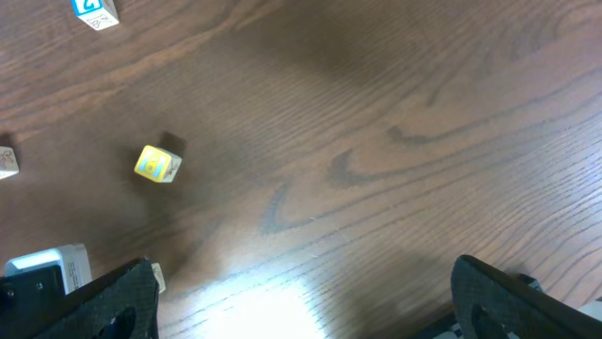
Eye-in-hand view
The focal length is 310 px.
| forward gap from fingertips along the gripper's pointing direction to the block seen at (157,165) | 8 inches. |
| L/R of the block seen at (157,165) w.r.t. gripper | Left. |
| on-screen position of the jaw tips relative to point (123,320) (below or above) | Above. |
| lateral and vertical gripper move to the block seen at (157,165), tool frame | 6 inches left and 2 inches down. |
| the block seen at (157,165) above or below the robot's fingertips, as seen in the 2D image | Above. |
